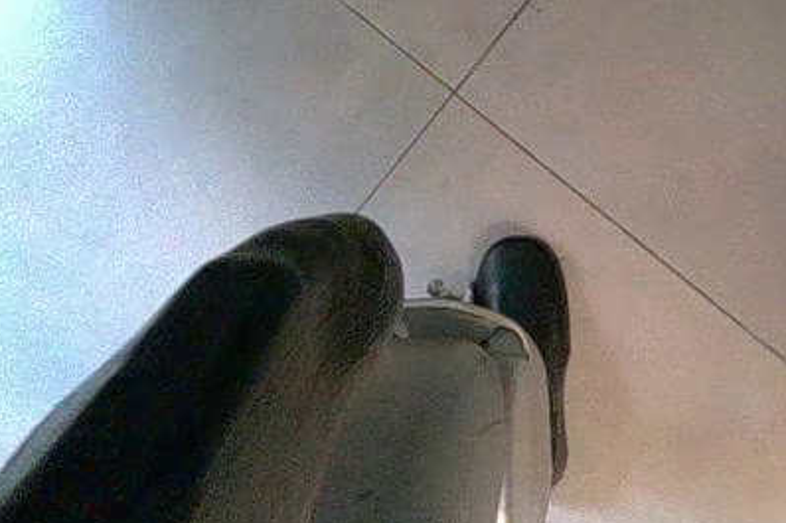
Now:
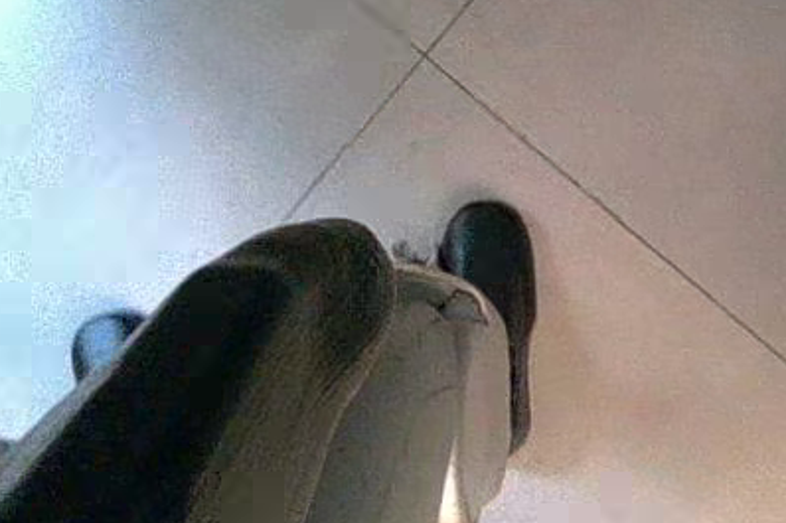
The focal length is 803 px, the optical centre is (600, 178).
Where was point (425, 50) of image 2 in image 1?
[454, 87]
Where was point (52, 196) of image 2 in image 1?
[89, 239]
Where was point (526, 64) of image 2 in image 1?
[555, 98]
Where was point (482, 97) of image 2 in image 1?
[512, 132]
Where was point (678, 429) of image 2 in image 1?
[715, 459]
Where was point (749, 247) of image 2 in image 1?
[782, 276]
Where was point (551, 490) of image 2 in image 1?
out of view
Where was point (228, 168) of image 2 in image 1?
[261, 209]
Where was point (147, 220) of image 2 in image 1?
[183, 261]
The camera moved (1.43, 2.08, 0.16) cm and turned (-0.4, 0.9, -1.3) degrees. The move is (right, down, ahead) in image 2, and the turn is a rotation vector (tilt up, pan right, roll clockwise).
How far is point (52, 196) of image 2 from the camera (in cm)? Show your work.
Same point in image 1: (89, 239)
Lens distortion: small
Corrected for the turn = (89, 239) rotated by (0.4, -0.9, 1.3) degrees = (70, 222)
Disparity in y = 222 - 196 = 26 px
Pixels from centre = 222 - 178 = 44 px
Depth = (focal length * move down - pixels from centre * move ahead) / disparity = (803 * 2.08 - 44 * 0.16) / 26 = (1670.24 - 7.04) / 26 = 1663.2 / 26 = 64.0 cm
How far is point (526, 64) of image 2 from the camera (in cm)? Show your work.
Same point in image 1: (555, 98)
Lens distortion: small
Corrected for the turn = (555, 98) rotated by (0.4, -0.9, 1.3) degrees = (544, 91)
Disparity in y = 91 - 64 = 27 px
Pixels from centre = 91 - 178 = -87 px
Depth = (focal length * move down - pixels from centre * move ahead) / disparity = (803 * 2.08 - (-87) * 0.16) / 27 = (1670.24 - (-13.92)) / 27 = 1684.16 / 27 = 62.4 cm
